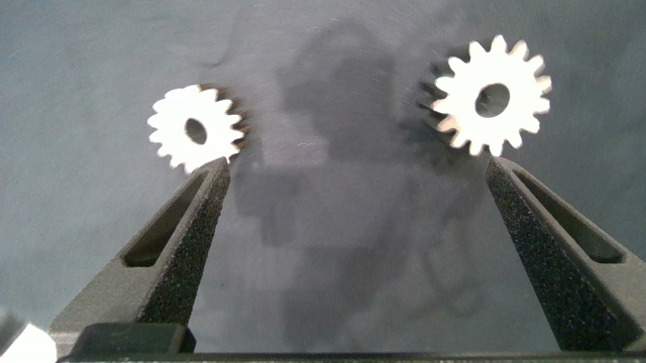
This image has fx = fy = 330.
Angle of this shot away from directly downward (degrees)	19
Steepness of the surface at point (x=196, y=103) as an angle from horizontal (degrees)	2
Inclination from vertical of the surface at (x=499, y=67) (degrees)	82
